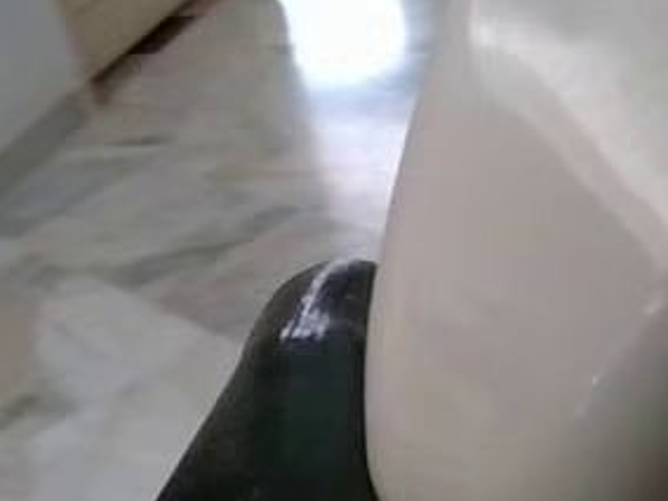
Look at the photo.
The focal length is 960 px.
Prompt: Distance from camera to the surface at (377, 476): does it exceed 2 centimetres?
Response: yes

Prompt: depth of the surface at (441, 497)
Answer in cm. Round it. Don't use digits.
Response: six centimetres

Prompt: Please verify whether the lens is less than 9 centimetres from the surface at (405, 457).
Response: yes

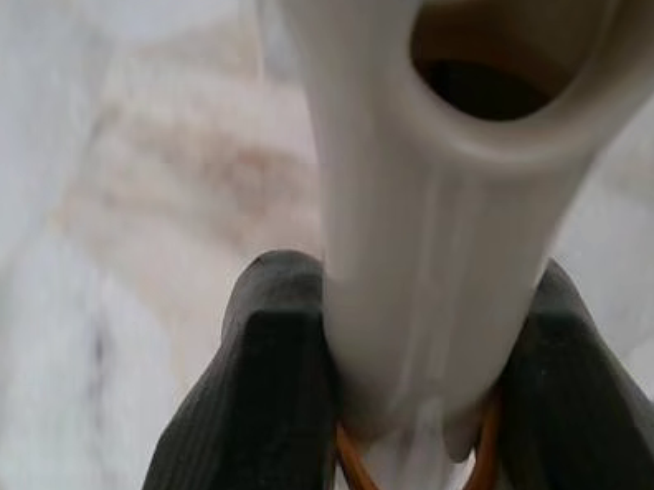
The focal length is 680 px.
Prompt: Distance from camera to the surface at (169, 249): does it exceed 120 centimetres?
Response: no

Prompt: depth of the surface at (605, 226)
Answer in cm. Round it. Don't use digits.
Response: sixty-six centimetres

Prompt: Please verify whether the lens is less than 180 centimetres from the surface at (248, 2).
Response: yes

